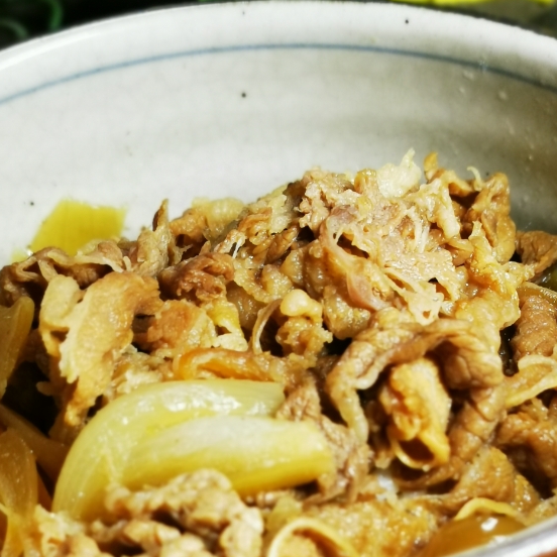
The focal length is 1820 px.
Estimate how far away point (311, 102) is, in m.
0.31
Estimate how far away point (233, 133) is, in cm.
31.1
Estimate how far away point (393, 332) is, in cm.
25.5
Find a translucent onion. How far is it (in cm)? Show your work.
Pixel: (142, 425)
Opposite edges: (58, 481), (275, 383)
Size in the image = sqrt((275 - 58)^2 + (481 - 383)^2) = 238 px
Actual size: about 3.3 cm
Distance = focal length * actual size / size in the image = 1820 * 3.3 / 238 = 25.2 cm
